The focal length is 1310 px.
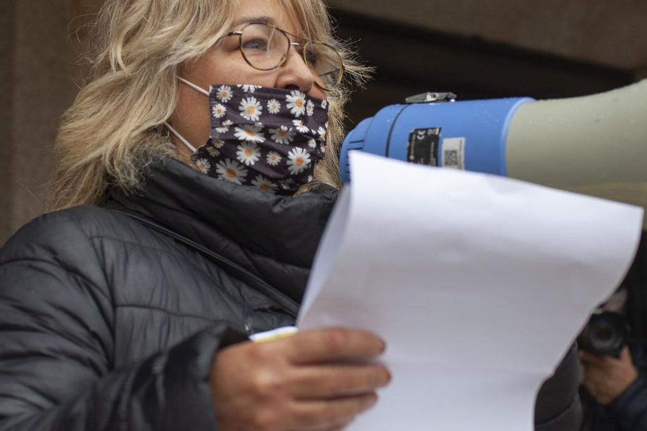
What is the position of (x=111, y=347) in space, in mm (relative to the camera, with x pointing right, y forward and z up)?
(-224, 1377, -139)

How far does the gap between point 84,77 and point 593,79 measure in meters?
4.50

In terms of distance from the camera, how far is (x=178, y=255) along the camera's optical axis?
152 cm

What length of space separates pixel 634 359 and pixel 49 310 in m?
3.05

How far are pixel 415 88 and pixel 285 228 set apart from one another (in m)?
4.41

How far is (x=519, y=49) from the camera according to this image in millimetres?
6134

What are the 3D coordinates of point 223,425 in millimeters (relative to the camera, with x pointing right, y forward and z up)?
(-78, 1023, -163)

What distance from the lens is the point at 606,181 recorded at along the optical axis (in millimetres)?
1247

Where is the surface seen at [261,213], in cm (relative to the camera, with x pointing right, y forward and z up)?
(-7, 151, 0)

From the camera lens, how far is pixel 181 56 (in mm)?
1732

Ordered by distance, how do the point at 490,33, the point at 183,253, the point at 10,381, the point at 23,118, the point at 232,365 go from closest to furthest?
the point at 232,365 → the point at 10,381 → the point at 183,253 → the point at 23,118 → the point at 490,33

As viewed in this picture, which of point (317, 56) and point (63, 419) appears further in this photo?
point (317, 56)

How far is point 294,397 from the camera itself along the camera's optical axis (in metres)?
0.99

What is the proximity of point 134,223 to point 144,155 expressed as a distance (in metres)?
0.13

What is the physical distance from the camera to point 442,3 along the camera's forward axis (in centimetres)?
572

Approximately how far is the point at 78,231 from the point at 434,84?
460cm

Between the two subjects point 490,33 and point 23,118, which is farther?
point 490,33

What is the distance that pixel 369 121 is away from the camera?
1573mm

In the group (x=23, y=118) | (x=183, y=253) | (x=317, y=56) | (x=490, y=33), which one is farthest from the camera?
(x=490, y=33)

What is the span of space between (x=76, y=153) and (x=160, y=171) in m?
0.24

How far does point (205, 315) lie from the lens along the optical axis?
1.47m

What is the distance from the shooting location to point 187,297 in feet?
4.80
